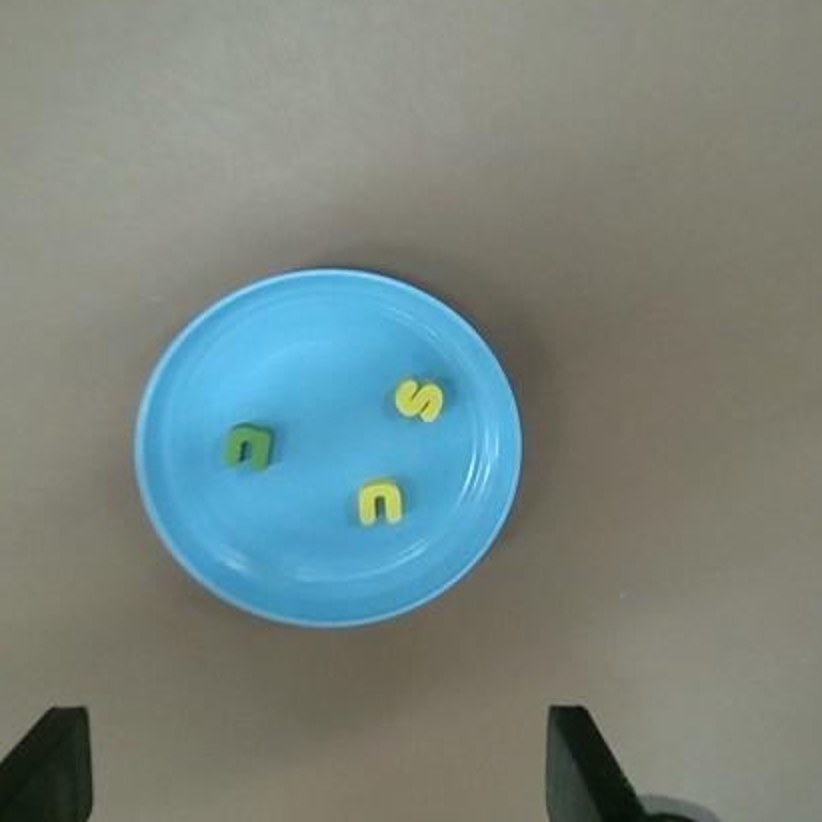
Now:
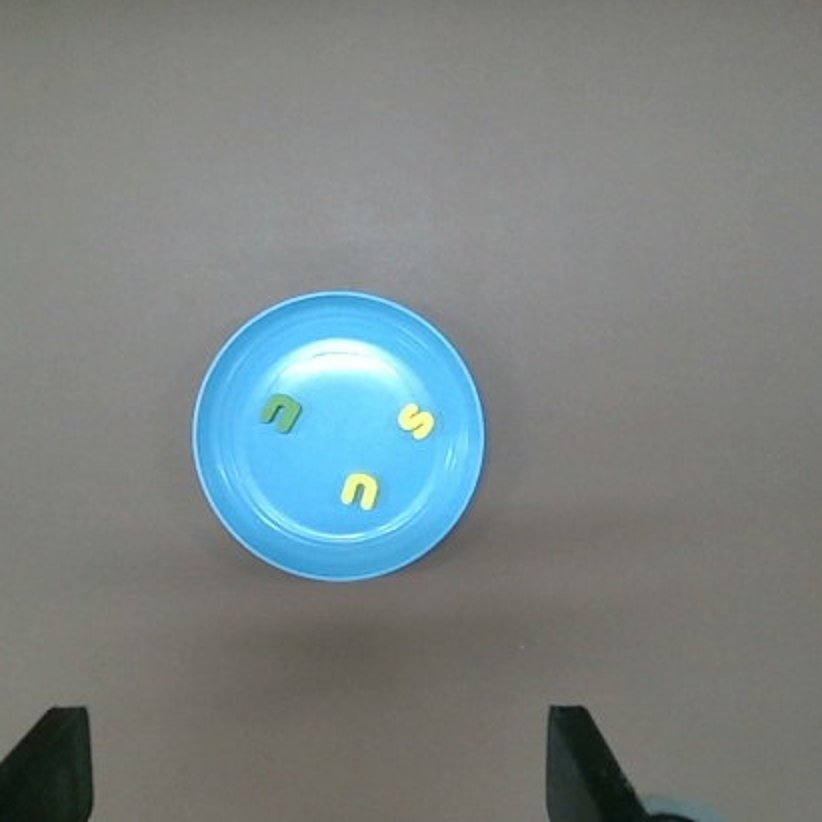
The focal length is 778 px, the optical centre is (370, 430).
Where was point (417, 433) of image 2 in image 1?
[425, 414]
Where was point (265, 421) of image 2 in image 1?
[233, 463]
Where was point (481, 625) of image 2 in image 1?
[568, 596]
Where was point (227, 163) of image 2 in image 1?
[45, 144]
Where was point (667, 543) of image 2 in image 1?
[768, 437]
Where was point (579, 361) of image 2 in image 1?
[607, 253]
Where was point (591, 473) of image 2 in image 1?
[656, 387]
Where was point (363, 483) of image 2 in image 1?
[380, 494]
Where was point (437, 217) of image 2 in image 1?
[361, 121]
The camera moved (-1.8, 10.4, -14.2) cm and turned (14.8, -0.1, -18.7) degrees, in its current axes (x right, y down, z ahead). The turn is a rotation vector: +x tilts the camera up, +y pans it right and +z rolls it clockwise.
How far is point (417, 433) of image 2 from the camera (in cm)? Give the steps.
Same point in image 1: (425, 414)
Lens distortion: small
Without the rotation = (425, 414) rotated by (-14.8, 0.1, 18.7) degrees = (397, 635)
Shift in y = 635 − 433 = 202 px
Pixels from centre = 635 − 430 = 205 px
Depth = (focal length × move down − pixels from centre × move ahead) ÷ shift = (778 × 10.4 − 205 × (-14.2)) ÷ 202 = (8091.2 − (-2911)) ÷ 202 = 11002.2 ÷ 202 = 54.5 cm
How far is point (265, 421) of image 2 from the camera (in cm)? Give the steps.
Same point in image 1: (233, 463)
Lens distortion: small
Without the rotation = (233, 463) rotated by (-14.8, 0.1, 18.7) degrees = (192, 619)
Shift in y = 619 − 421 = 198 px
Pixels from centre = 619 − 430 = 189 px
Depth = (focal length × move down − pixels from centre × move ahead) ÷ shift = (778 × 10.4 − 189 × (-14.2)) ÷ 198 = (8091.2 − (-2683.8)) ÷ 198 = 10775 ÷ 198 = 54.4 cm
